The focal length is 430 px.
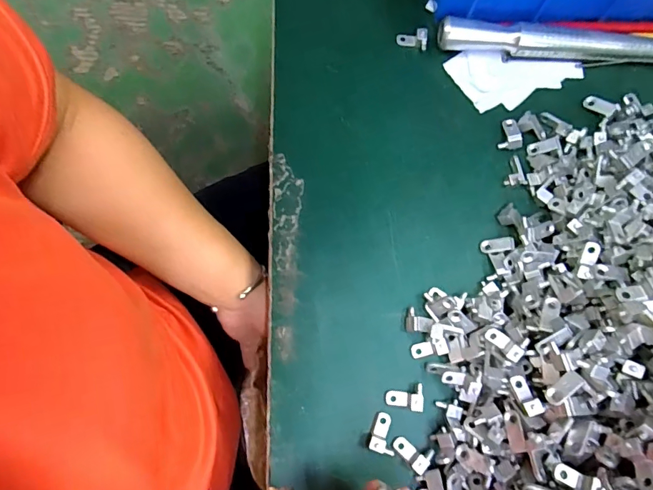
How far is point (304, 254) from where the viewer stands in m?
0.314

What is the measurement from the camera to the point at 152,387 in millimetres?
254

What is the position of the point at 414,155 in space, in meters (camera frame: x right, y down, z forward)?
(0.068, -0.070, 0.334)

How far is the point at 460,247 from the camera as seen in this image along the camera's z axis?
0.318 meters

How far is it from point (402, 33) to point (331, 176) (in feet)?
0.442

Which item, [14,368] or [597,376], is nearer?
[14,368]

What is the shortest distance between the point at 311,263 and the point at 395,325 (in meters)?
0.074

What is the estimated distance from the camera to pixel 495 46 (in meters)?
0.340

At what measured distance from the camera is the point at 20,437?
163 mm

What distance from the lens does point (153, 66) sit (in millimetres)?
1199

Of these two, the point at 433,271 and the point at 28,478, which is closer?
the point at 28,478

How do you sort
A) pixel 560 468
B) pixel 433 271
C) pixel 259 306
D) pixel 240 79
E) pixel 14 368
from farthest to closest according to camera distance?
1. pixel 240 79
2. pixel 259 306
3. pixel 433 271
4. pixel 560 468
5. pixel 14 368

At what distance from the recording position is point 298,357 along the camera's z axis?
29.9 centimetres

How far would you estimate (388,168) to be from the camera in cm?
33.1

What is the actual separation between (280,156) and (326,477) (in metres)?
0.228

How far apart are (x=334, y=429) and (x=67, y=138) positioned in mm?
257

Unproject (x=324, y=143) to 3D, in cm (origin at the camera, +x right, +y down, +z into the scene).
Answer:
(-0.1, -7.9, 33.5)

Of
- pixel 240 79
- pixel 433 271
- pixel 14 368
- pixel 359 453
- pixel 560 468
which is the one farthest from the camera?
pixel 240 79

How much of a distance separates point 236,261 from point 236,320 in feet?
0.191

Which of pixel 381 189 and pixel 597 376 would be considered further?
pixel 381 189

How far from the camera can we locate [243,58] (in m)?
1.142

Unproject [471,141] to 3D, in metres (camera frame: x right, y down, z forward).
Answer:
(0.113, -0.080, 0.336)

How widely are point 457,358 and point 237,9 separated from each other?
47.91 inches
